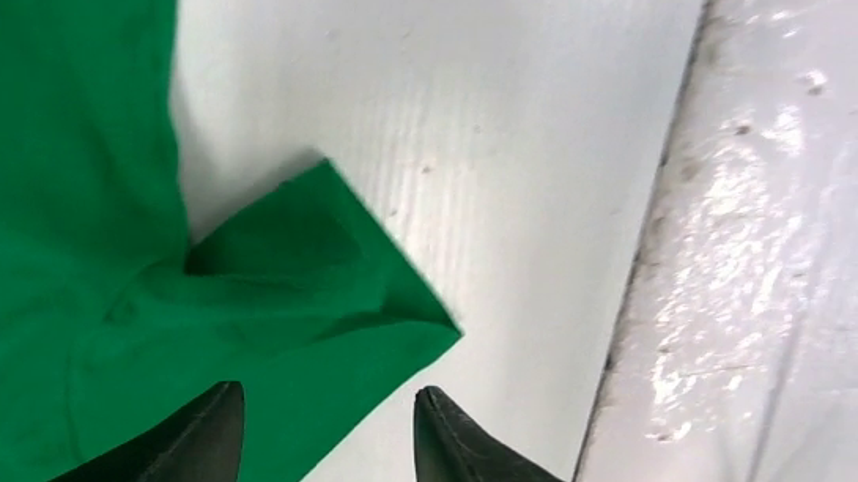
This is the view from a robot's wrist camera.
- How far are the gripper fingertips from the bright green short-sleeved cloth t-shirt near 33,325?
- 123 millimeters
